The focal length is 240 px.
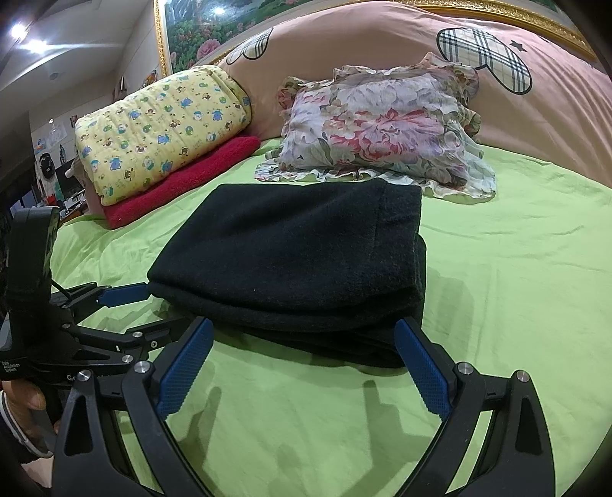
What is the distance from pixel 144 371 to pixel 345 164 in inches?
15.37

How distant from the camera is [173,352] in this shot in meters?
0.077

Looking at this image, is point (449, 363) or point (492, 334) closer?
point (449, 363)

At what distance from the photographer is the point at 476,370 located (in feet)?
0.203

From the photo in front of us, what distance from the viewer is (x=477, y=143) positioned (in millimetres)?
311

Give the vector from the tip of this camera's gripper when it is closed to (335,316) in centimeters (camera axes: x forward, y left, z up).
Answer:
(0.7, -1.7, -0.1)

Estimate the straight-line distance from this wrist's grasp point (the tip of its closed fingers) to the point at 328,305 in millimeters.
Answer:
16

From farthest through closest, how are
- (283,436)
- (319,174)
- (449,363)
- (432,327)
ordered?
(319,174) > (432,327) > (283,436) > (449,363)

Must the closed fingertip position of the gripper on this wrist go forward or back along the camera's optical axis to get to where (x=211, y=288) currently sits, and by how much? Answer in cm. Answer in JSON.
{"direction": "forward", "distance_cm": 3.2}

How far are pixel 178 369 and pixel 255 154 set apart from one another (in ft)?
1.986

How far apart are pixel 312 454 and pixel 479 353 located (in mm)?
124

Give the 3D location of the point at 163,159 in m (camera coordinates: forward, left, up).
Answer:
(0.446, 0.328, 0.218)

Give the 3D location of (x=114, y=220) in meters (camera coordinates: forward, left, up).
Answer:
(0.403, 0.430, 0.076)

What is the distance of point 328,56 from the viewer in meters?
0.365

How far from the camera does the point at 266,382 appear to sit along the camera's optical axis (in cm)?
14.4

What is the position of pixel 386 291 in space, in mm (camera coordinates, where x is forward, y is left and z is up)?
(124, -46, -21)

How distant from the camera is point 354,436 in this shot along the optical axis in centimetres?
10.5

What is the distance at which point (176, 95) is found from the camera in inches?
18.05

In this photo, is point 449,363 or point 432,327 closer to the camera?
point 449,363

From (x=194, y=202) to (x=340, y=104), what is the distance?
1.083 feet

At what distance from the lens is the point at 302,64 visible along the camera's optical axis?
1.337 feet

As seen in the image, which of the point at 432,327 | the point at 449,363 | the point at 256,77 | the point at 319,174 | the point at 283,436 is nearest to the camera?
the point at 449,363

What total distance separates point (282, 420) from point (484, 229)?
0.896 feet

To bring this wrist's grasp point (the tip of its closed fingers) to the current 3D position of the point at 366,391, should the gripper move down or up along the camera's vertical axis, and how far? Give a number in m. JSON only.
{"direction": "down", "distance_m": 0.051}

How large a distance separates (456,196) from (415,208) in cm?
20.0

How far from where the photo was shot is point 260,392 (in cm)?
13.8

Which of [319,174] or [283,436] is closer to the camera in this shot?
[283,436]
